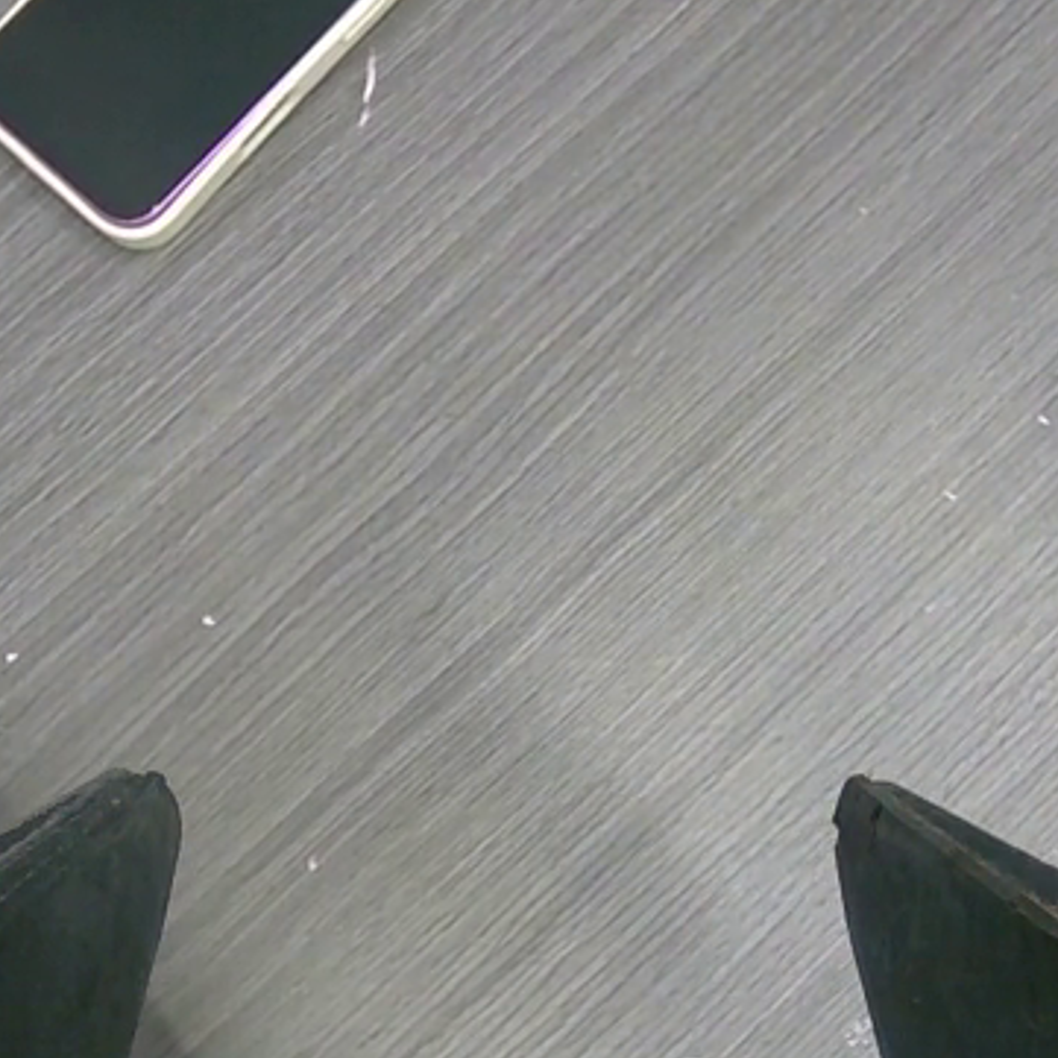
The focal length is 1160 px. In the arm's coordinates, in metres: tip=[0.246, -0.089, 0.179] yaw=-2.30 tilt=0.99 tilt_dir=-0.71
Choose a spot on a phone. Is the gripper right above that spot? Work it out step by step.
Phone: at (145, 68)
Where the gripper would land: (525, 794)
Gap right in the picture ~ -0.106 m
Gap up in the picture ~ 0.201 m
Picture right, in the arm's axes = (cos(yaw), sin(yaw)) = (cos(-2.30), sin(-2.30)) = (-0.666, -0.746)
Picture up, in the arm's axes = (-sin(yaw), cos(yaw)) = (0.746, -0.666)
Move = gap right * picture right + gap up * picture up = -0.106 * (-0.666, -0.746) + 0.201 * (0.746, -0.666) = (0.221, -0.055) m
Target = tip + move = (0.246, -0.089) + (0.221, -0.055) = (0.467, -0.144) m
Distance to move = sqrt(0.221**2 + (-0.055)**2) = 0.228 m
Lined up (within 0.02 m)? 0.228 >= 0.02, so no
